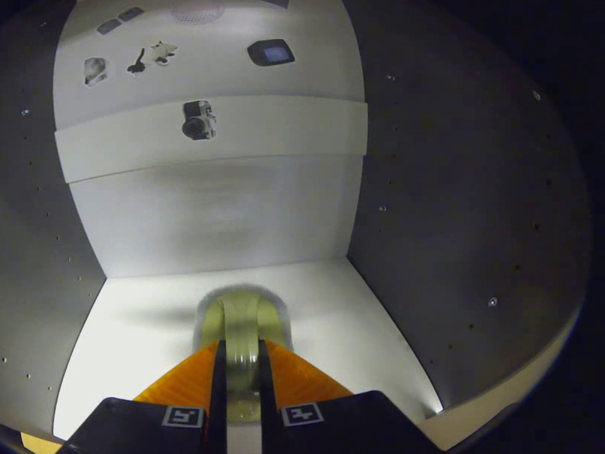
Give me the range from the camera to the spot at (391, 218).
approximately 259 millimetres
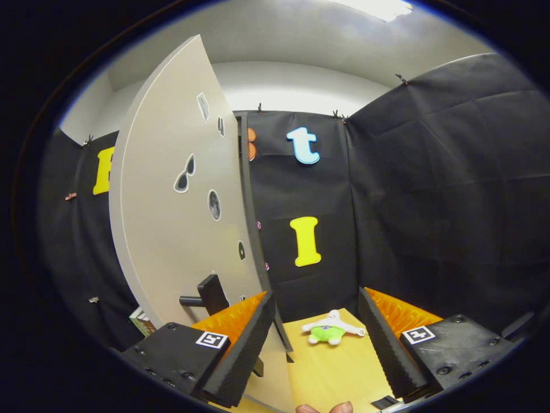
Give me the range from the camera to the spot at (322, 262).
approximately 1150 millimetres
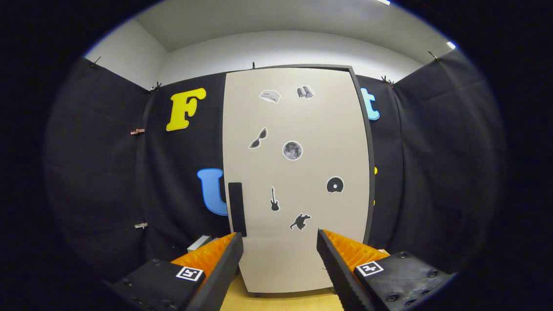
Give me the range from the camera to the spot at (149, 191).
approximately 704 millimetres
